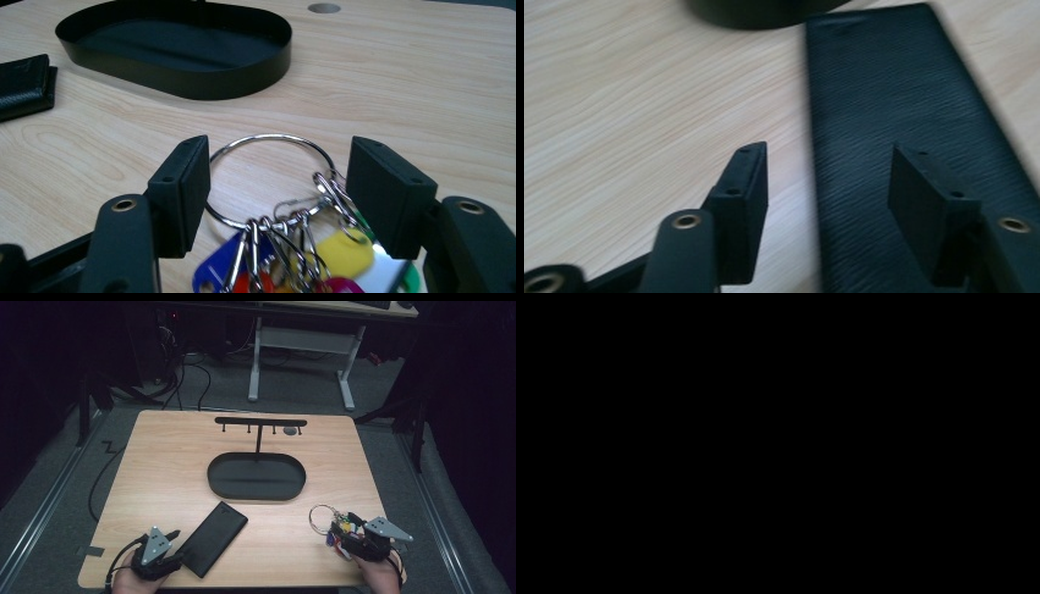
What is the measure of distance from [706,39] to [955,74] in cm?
17.3

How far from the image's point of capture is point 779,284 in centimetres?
13.0

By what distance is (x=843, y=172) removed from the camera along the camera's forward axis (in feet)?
0.502

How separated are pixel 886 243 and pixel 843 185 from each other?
0.034 meters

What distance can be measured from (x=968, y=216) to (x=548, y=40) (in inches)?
12.44

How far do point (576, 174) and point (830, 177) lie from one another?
136mm

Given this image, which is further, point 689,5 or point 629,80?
point 689,5

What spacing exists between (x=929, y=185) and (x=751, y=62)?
170 millimetres

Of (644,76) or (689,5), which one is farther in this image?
(689,5)

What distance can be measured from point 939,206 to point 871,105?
11.4 cm

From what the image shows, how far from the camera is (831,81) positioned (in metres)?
0.191

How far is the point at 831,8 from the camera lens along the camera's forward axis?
0.813 ft

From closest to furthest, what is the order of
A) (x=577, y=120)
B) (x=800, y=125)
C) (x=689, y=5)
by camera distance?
1. (x=800, y=125)
2. (x=577, y=120)
3. (x=689, y=5)

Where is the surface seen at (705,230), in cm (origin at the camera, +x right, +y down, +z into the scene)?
(-1.6, 1.7, 6.7)

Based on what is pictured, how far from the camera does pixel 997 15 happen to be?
224mm

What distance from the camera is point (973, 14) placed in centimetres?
22.8

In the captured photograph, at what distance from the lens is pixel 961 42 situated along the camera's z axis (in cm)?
21.1

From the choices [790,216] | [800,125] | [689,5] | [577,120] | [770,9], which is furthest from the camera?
[689,5]

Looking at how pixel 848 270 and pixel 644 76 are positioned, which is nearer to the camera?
pixel 848 270

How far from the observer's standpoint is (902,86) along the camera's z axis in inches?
7.16

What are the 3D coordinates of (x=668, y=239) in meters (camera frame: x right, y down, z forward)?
(-0.022, 0.018, 0.064)

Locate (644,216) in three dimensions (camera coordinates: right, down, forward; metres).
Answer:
(-0.066, 0.034, 0.156)

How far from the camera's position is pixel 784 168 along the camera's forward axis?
16.5 cm
